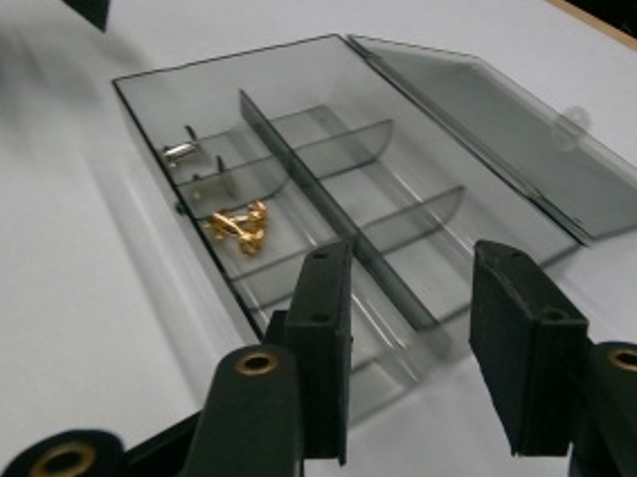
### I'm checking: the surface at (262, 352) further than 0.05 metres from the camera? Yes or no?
yes

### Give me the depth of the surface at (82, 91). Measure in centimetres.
30.6

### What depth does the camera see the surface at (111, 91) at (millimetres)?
308

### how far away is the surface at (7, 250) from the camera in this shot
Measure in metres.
0.224

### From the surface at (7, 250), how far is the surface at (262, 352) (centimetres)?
19.6

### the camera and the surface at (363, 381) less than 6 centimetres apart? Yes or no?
no

